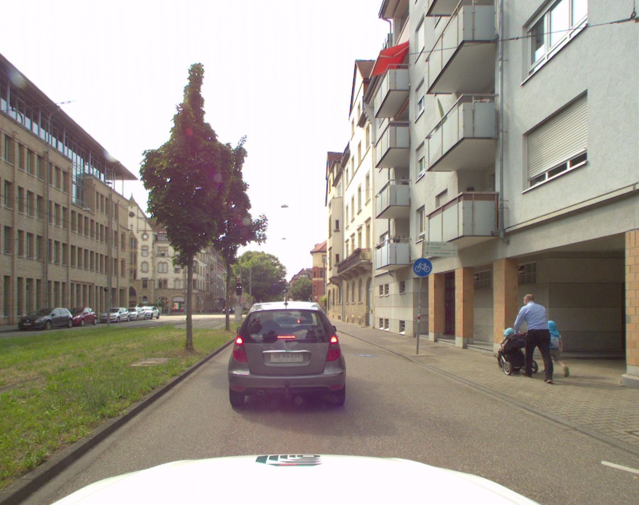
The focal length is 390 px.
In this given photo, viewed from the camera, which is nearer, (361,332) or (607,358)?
(607,358)

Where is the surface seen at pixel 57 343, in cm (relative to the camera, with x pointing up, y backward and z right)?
(-344, -1400, -1011)

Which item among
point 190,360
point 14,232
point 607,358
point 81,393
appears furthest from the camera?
point 14,232

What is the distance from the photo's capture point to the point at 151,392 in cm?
614

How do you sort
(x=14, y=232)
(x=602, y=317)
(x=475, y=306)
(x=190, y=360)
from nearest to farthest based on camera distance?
(x=190, y=360) → (x=602, y=317) → (x=475, y=306) → (x=14, y=232)

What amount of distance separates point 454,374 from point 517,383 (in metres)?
1.42

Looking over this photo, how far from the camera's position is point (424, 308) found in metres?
19.4

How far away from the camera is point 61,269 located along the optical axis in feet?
110

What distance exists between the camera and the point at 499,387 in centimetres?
761

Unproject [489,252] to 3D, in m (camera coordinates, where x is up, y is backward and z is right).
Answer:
(-0.08, -12.73, 5.11)

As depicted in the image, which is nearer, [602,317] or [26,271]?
[602,317]

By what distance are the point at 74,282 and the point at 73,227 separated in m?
5.23

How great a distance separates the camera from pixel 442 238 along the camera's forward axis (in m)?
13.2

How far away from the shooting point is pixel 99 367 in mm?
8434

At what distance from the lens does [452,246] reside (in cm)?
1273

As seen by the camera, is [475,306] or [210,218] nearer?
[210,218]

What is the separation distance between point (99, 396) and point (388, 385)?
16.7 feet

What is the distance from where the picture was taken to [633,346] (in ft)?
24.8

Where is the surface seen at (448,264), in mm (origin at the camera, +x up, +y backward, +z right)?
(-553, -15641, 4807)

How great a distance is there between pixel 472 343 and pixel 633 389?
30.0ft

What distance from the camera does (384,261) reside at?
20560 millimetres

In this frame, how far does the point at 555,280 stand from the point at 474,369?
4.30m

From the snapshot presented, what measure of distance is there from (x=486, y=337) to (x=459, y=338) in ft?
4.94
